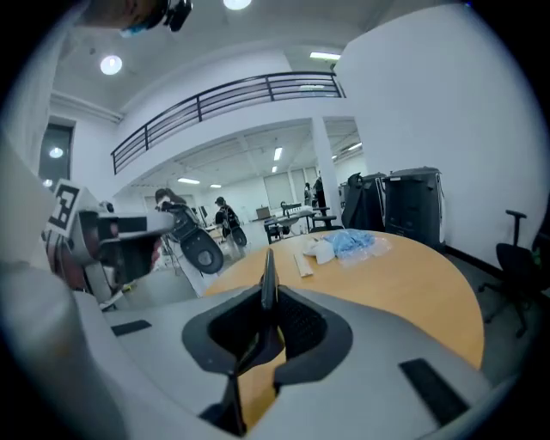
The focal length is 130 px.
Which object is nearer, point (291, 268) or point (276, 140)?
point (291, 268)

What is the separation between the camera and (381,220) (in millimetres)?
1540

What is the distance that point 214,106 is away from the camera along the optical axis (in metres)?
1.89

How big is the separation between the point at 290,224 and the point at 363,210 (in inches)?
50.32

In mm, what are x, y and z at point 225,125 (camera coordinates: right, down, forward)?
(-854, -1666, 1877)

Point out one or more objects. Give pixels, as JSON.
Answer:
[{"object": "calculator", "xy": [267, 279]}]

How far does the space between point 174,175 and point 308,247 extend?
13.874 ft

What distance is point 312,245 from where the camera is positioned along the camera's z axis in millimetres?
578

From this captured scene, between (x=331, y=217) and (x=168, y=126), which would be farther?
(x=168, y=126)

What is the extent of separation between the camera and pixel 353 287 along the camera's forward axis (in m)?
0.34

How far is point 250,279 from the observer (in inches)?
20.52

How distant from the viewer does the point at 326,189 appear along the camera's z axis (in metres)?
2.24

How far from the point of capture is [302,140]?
3.31 m

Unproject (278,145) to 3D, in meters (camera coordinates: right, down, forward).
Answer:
(0.113, -2.120, 3.357)

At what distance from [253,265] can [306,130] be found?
337.9cm

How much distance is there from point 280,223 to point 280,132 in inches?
84.16

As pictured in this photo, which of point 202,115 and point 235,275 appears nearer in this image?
point 235,275

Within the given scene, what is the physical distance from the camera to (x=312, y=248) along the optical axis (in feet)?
1.81
